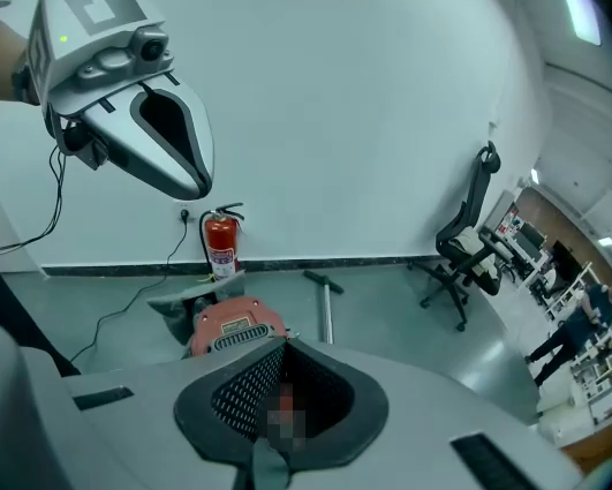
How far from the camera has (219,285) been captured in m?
0.411

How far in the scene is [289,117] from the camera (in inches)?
21.08

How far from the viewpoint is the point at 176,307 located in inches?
13.87

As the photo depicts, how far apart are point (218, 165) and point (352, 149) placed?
0.538 meters

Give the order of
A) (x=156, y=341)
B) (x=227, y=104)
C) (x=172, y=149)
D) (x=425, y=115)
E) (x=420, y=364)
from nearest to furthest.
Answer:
(x=172, y=149), (x=227, y=104), (x=156, y=341), (x=425, y=115), (x=420, y=364)

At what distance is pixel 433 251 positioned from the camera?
1518 mm

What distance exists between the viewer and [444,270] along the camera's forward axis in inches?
53.18

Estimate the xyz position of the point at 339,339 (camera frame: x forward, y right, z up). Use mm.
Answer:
(800, 173, -467)

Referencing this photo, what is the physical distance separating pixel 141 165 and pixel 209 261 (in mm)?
787

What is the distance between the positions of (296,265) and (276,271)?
128 mm

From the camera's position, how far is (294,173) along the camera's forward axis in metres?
0.679

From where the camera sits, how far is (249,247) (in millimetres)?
844

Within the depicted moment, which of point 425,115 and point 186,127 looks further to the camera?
point 425,115

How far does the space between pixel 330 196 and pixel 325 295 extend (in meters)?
0.511

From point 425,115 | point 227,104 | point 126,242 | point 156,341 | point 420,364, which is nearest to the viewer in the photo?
point 227,104

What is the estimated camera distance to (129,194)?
0.481 m

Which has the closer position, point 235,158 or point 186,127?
point 186,127

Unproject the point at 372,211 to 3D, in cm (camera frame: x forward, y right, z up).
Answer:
(93.9, 37.1, 18.5)

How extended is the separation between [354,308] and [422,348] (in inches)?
19.56

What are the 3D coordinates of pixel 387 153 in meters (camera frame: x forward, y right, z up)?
(0.734, 0.385, 0.421)

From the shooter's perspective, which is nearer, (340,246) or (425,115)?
(425,115)

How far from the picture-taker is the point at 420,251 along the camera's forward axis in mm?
1418

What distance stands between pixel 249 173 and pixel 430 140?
911 mm
